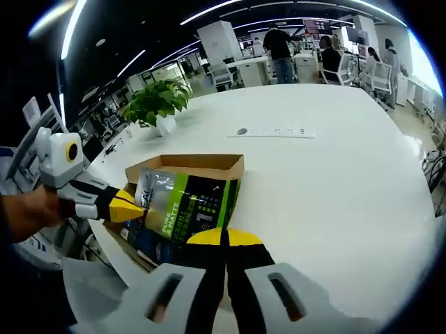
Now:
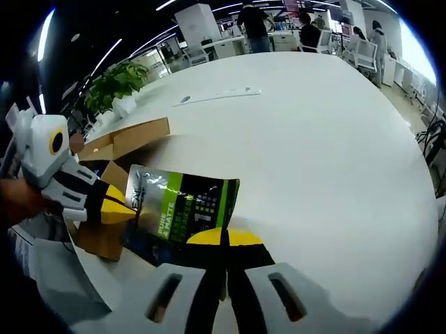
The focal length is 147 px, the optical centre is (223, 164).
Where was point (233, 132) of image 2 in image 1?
[303, 175]
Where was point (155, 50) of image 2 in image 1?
[176, 64]
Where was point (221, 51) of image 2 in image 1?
[245, 72]
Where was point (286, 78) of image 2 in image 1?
[330, 121]
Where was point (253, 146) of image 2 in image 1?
[321, 189]
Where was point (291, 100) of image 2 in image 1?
[339, 147]
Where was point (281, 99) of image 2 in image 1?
[332, 146]
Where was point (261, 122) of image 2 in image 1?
[322, 168]
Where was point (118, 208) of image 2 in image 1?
moved
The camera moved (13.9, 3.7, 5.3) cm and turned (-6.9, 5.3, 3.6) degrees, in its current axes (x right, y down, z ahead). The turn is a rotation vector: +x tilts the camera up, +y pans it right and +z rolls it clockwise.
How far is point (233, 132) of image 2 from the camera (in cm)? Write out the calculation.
Same point in image 1: (303, 175)
Lens distortion: too large to triangulate
Depth ≈ 26.9 cm
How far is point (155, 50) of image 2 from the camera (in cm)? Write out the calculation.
Same point in image 1: (176, 64)
Lens distortion: too large to triangulate
Depth ≈ 421.3 cm
